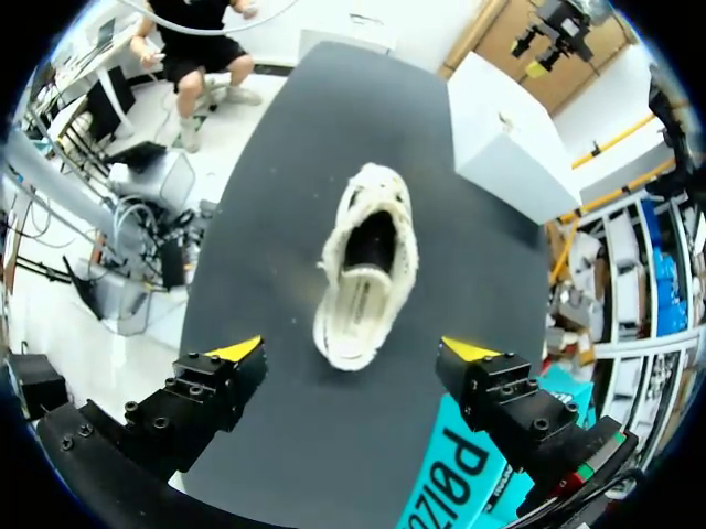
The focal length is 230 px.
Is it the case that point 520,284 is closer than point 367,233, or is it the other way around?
point 367,233

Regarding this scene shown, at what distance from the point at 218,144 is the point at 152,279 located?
0.814m

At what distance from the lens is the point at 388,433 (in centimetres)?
26.7

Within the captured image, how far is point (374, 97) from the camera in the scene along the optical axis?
1.318 ft

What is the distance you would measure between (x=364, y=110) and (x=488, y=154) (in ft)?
0.797

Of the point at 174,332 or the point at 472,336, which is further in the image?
the point at 174,332

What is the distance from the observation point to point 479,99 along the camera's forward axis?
0.332m

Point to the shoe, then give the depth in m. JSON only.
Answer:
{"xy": [364, 265], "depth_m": 0.233}

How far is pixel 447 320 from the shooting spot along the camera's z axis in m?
0.326

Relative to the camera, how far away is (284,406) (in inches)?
9.73

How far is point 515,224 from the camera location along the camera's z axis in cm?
41.7

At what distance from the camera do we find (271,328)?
10.52 inches

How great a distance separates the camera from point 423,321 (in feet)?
1.039

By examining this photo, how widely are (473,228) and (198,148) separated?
4.573ft

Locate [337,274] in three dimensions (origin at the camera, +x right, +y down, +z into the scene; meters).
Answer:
(-0.016, 0.013, 0.223)

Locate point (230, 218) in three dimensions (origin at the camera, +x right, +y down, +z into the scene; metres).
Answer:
(-0.168, -0.058, 0.284)

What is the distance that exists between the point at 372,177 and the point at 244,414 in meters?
0.349

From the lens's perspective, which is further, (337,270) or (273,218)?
(273,218)
